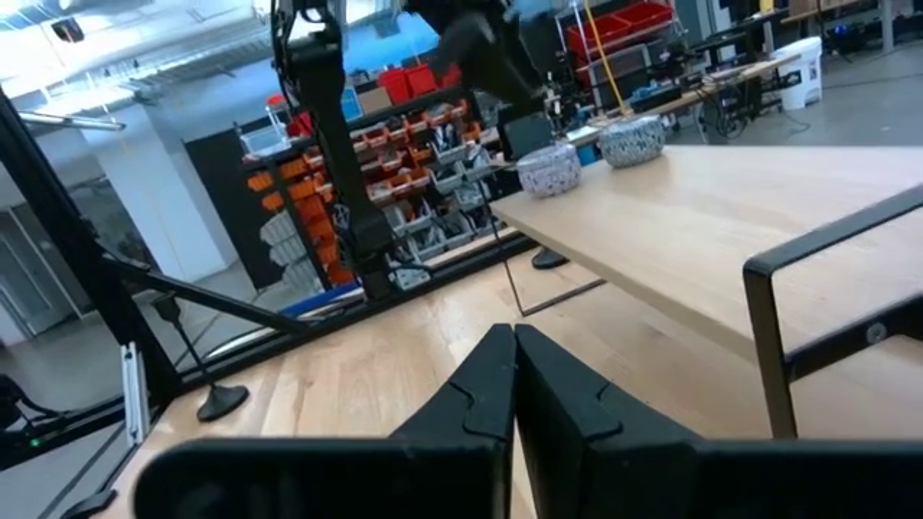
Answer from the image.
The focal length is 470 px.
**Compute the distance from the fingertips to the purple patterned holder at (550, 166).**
about 37.2 centimetres

